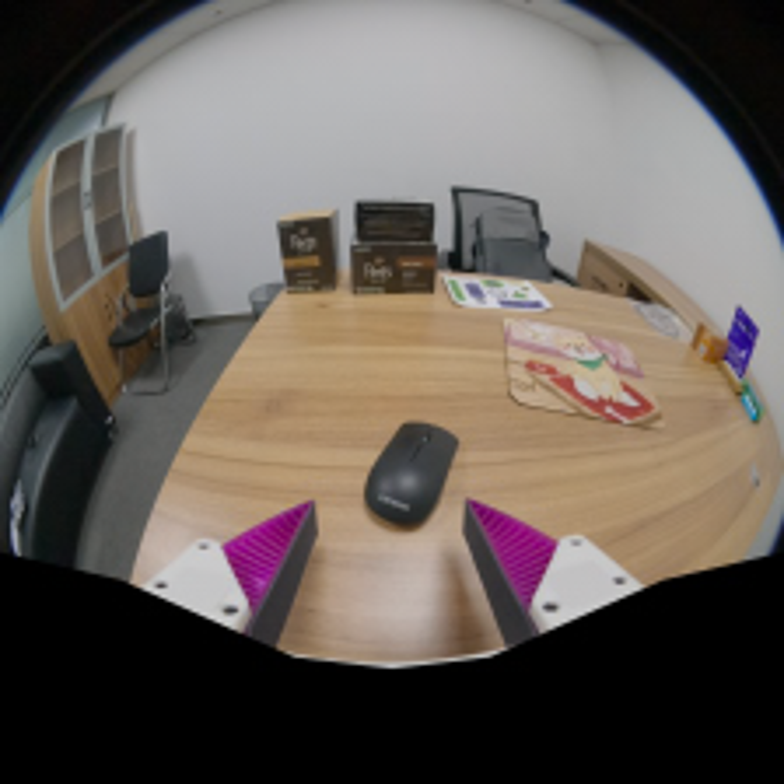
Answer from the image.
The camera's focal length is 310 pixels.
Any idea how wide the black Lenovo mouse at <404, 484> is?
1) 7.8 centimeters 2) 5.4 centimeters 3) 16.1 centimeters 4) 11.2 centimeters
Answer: 2
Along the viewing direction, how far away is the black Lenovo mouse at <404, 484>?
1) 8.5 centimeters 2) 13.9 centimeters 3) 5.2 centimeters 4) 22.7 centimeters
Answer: 4
